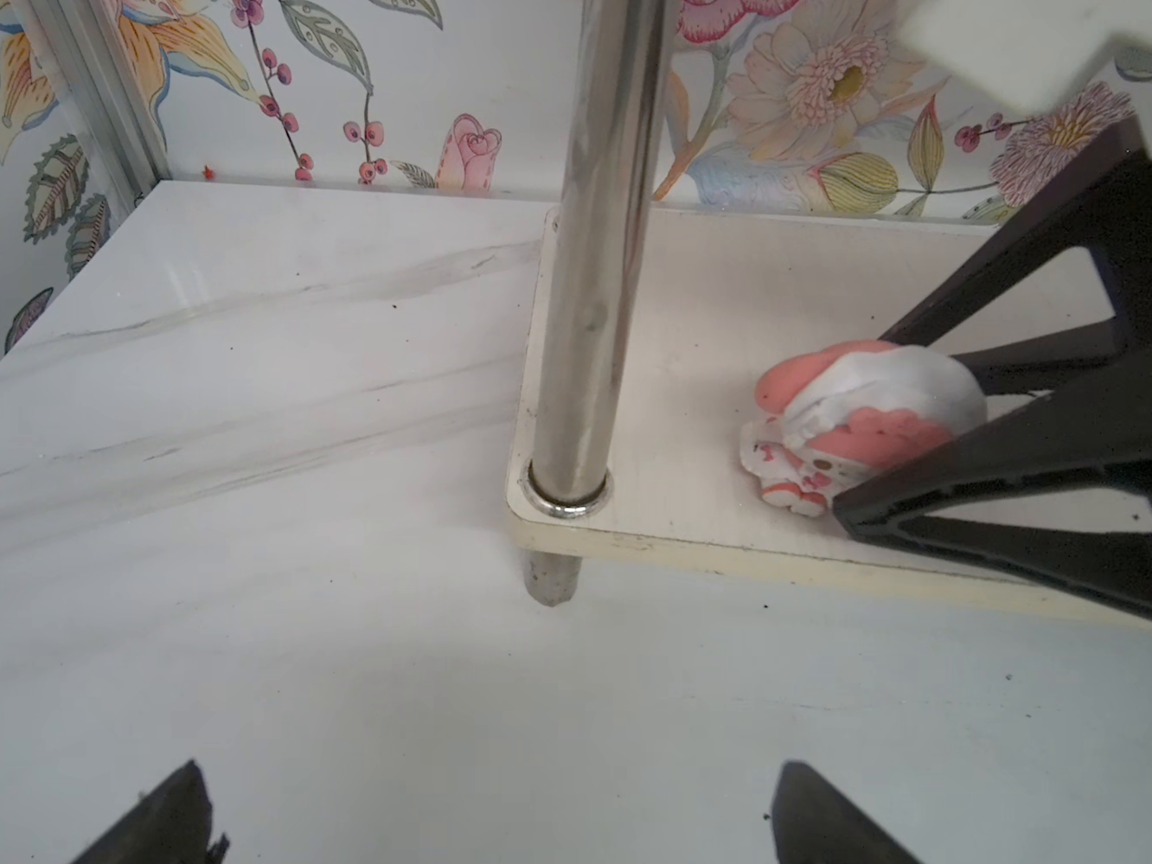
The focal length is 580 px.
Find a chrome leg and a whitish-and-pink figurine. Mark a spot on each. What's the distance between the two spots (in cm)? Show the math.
Chrome leg: at (568, 470), depth ≈ 18.5 cm
Whitish-and-pink figurine: at (862, 405), depth ≈ 15.7 cm
Gap across the image ≈ 7.8 cm
Depth gap = 18.5 - 15.7 = 2.8 cm
Straight-line distance = √(gap across the image² + depth gap²) = √(7.8² + 2.8²) = 8.3 cm
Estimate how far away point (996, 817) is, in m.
0.198
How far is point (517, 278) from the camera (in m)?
0.388
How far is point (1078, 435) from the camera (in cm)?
10.0
